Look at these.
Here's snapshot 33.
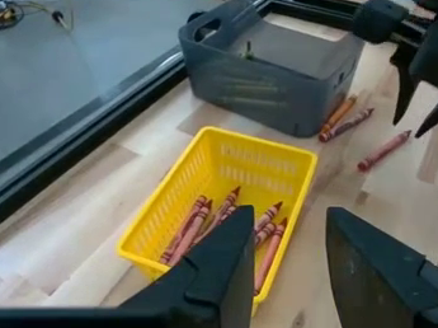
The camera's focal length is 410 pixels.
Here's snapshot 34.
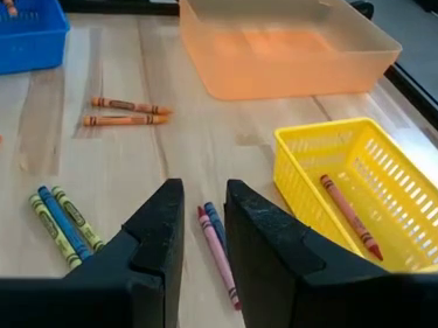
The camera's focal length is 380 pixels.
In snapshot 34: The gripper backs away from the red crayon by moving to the left.
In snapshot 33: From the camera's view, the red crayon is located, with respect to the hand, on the right.
